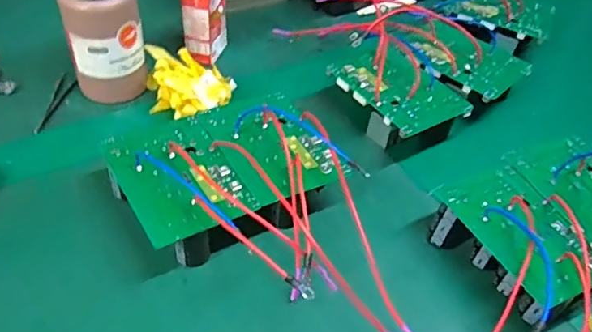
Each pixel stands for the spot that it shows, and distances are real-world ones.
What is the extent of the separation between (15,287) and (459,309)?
0.424 meters

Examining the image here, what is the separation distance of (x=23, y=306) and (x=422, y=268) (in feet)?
1.269

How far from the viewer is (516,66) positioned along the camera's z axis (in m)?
0.718

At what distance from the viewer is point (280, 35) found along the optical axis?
2.653ft

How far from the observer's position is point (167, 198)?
49.6cm

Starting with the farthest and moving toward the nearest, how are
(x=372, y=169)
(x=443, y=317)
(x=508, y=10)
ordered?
(x=508, y=10)
(x=372, y=169)
(x=443, y=317)

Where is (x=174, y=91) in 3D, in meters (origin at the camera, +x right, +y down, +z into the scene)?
(-0.147, -0.089, 0.641)

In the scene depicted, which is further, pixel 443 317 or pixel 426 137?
pixel 426 137

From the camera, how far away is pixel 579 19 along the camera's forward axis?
0.939 m

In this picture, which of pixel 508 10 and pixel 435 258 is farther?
pixel 508 10

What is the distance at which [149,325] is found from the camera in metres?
0.457

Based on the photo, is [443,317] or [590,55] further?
[590,55]

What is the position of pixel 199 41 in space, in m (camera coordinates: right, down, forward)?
(-0.132, -0.167, 0.731)

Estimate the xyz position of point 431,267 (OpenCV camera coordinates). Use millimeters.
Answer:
(140, 107, 542)

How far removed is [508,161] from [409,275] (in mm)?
172

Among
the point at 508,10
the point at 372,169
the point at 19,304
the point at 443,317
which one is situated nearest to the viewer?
the point at 19,304

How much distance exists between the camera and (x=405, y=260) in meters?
0.547

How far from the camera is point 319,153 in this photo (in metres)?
0.559

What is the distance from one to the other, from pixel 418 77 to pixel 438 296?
0.278m

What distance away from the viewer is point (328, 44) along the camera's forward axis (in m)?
0.818

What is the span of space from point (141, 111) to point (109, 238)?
20.9 centimetres

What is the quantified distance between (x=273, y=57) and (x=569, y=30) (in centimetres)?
47.0

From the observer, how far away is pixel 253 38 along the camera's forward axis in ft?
2.724
